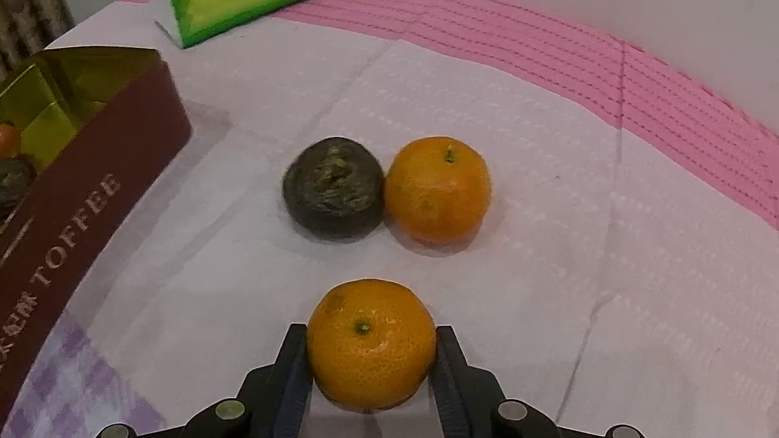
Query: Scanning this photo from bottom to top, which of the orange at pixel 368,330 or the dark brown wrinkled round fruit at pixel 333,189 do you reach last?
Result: The dark brown wrinkled round fruit
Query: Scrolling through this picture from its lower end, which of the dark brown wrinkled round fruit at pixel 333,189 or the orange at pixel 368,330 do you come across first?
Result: The orange
